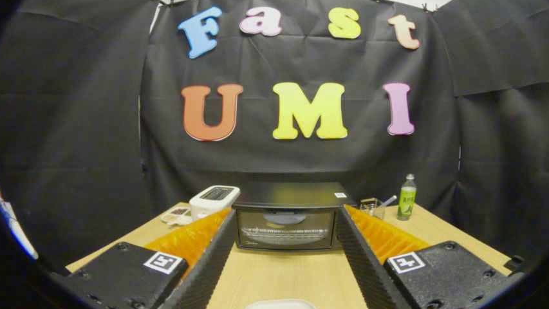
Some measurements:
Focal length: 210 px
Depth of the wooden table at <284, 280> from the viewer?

42.8 cm

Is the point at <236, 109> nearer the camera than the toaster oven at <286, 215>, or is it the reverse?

the toaster oven at <286, 215>

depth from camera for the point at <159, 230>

62.8 cm

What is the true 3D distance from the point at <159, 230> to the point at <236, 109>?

70.1 cm

